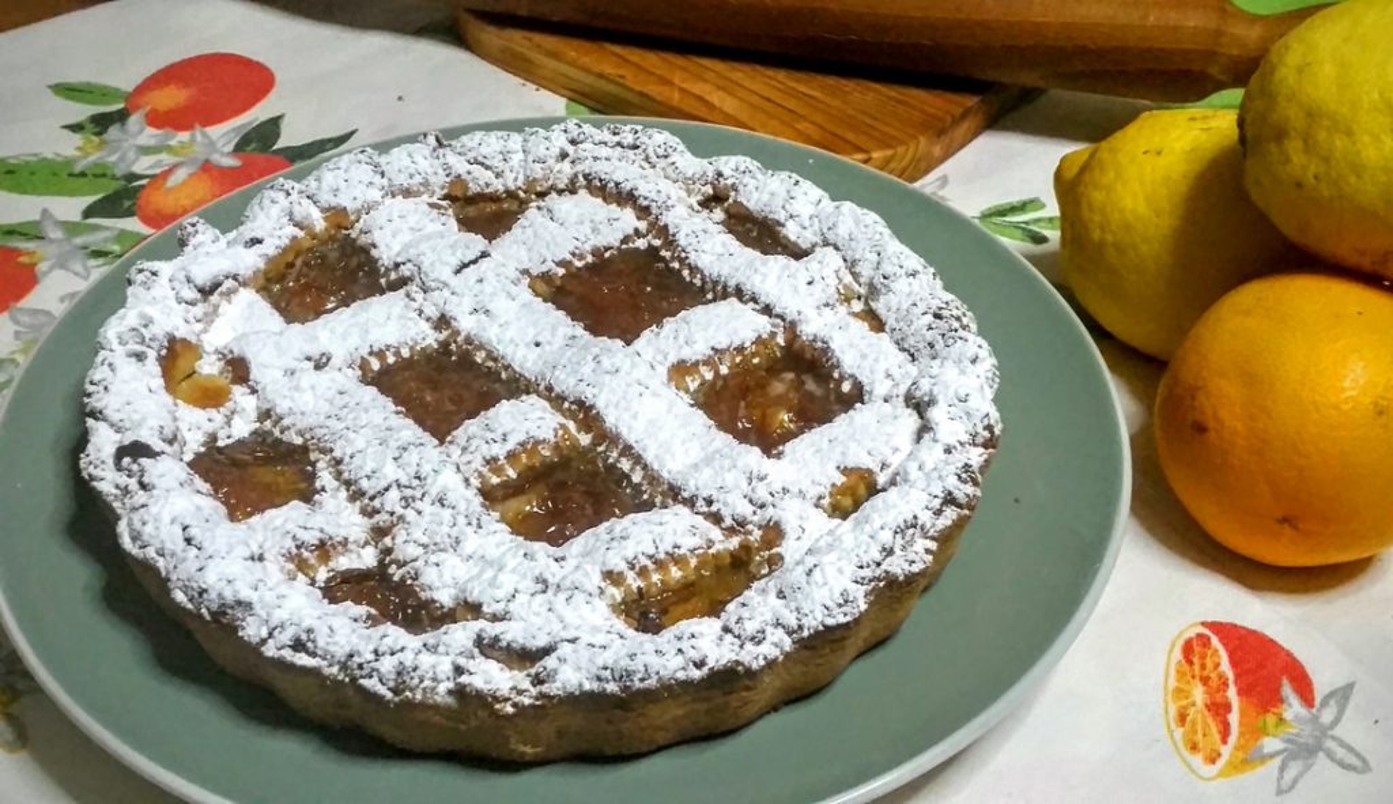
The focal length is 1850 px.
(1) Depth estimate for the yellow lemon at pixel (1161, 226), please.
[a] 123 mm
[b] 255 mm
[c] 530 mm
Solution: c
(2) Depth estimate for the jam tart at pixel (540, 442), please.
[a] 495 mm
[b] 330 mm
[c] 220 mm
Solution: a
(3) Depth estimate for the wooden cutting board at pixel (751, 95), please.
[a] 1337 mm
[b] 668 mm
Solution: b
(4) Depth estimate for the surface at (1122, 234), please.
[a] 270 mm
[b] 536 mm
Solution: b
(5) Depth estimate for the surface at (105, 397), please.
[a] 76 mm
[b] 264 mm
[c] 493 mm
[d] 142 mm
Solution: c
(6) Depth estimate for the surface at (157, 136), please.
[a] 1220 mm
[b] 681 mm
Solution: b
